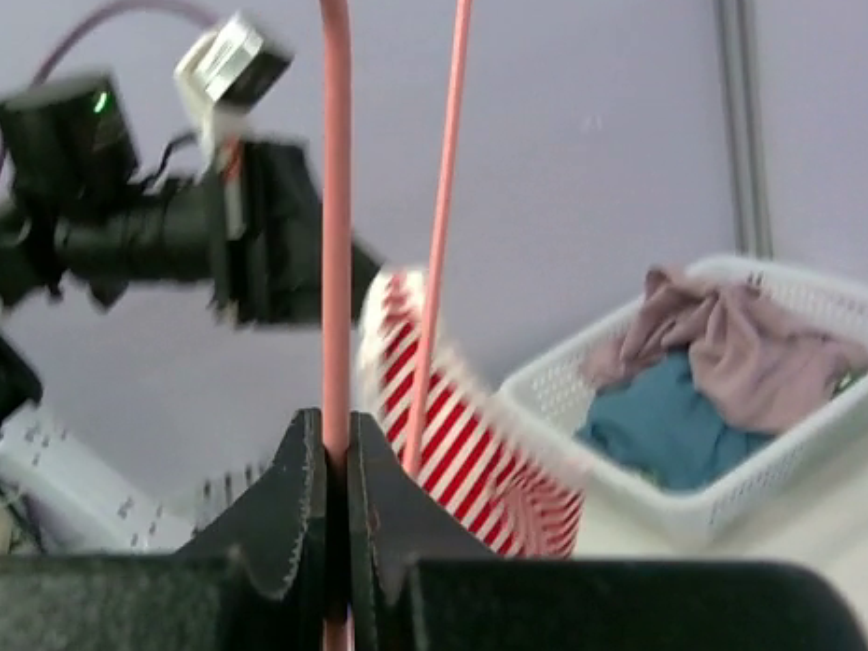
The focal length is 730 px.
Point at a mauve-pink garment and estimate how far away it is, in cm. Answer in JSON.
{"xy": [770, 368], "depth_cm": 65.1}
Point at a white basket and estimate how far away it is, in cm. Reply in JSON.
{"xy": [549, 392], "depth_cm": 79.3}
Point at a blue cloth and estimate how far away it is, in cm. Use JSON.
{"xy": [652, 424], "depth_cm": 68.4}
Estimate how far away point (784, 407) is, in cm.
64.2
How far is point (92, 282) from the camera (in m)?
0.426
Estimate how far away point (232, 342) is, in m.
0.899
